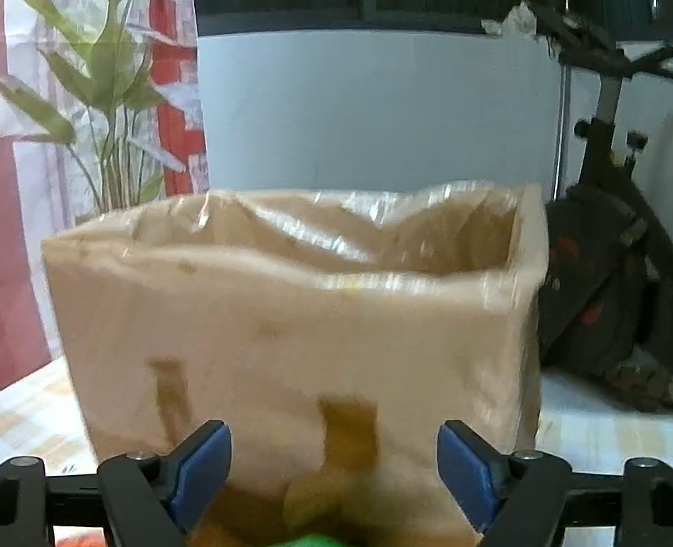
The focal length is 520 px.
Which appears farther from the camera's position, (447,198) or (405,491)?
(447,198)

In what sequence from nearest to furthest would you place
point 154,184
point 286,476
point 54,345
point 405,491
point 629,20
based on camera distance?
point 405,491 → point 286,476 → point 54,345 → point 154,184 → point 629,20

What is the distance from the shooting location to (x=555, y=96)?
154.5 centimetres

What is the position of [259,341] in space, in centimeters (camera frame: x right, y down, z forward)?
(-3.6, 3.1, 24.2)

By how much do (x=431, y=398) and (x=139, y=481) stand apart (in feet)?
0.503

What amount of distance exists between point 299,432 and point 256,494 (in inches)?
2.22

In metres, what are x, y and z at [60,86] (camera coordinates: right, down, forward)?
(-0.387, -0.268, 0.642)

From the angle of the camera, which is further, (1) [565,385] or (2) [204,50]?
(1) [565,385]

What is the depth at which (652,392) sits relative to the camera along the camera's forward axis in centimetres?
125.5

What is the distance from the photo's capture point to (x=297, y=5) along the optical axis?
1350mm

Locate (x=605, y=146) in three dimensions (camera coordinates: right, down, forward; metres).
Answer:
(0.658, -0.317, 1.159)

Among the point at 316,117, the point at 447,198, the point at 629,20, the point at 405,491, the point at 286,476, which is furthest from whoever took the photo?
the point at 629,20

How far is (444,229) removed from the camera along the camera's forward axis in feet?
1.278

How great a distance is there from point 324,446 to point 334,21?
4.281 feet

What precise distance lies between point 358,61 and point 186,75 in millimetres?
573

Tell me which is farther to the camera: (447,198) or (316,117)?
(316,117)

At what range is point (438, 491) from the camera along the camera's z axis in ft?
0.749

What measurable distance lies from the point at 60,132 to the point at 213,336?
0.568 m

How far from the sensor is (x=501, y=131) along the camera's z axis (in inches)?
58.98

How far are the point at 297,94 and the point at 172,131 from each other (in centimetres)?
47.0

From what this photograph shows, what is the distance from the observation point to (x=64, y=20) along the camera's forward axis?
2.045ft

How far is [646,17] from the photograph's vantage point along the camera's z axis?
136.2 centimetres

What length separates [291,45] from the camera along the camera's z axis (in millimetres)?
1207
